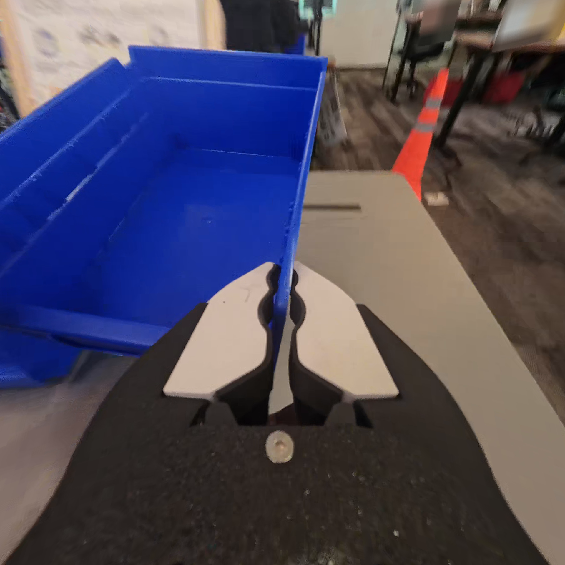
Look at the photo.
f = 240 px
What's the range from the camera to the spot at pixel (x=379, y=233)? No need to be exact. Say it as you would aloud.
Answer: forty-four centimetres
Relative to the camera, is the spot at pixel (x=219, y=410) nearer than the spot at pixel (x=224, y=209)? Write 1 for yes and 0 for no.
Answer: 1
Please compare the spot at pixel (x=523, y=122) and the spot at pixel (x=284, y=210) and say which is nearer to the camera.
Answer: the spot at pixel (x=284, y=210)
In terms of depth, which comes first from the camera: the spot at pixel (x=163, y=23) or the spot at pixel (x=368, y=157)?
Answer: the spot at pixel (x=163, y=23)
Based on this photo, what's the distance between the spot at pixel (x=224, y=209) and the spot at pixel (x=284, y=210)? No need to be exact. Say it as you would aloud.
Answer: seven centimetres
